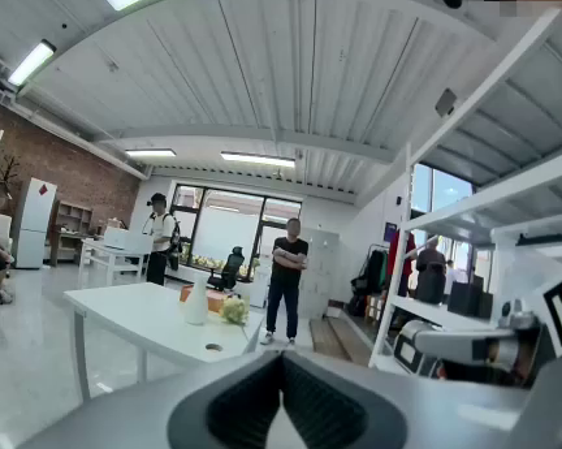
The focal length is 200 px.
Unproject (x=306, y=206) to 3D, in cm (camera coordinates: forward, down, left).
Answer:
(449.1, -42.2, -57.9)

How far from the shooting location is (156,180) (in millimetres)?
4833

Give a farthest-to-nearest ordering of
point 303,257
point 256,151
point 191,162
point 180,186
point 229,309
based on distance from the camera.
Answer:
point 180,186
point 191,162
point 256,151
point 303,257
point 229,309

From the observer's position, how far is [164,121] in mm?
2799

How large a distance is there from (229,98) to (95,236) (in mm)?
4137

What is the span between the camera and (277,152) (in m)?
3.29

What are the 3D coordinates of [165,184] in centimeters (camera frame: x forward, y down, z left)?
(479.2, -114.7, 304.0)

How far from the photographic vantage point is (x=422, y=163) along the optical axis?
110.2 cm

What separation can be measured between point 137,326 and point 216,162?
4147mm

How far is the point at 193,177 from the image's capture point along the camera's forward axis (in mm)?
4725

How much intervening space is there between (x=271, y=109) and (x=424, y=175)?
15.777ft

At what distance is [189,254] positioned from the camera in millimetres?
4632

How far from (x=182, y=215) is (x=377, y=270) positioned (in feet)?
15.84

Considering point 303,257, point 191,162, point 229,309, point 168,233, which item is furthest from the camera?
point 191,162

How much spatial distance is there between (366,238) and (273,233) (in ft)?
6.99

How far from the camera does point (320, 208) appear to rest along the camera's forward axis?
14.614 ft

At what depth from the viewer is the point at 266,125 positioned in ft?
8.86

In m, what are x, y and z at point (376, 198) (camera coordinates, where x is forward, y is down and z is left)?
(4.410, -0.652, -2.240)

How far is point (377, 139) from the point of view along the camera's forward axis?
245.6cm

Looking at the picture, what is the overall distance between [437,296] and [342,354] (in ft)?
5.27

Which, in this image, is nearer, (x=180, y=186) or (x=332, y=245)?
(x=332, y=245)

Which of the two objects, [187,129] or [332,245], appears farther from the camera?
[332,245]

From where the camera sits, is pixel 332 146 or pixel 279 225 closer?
pixel 332 146
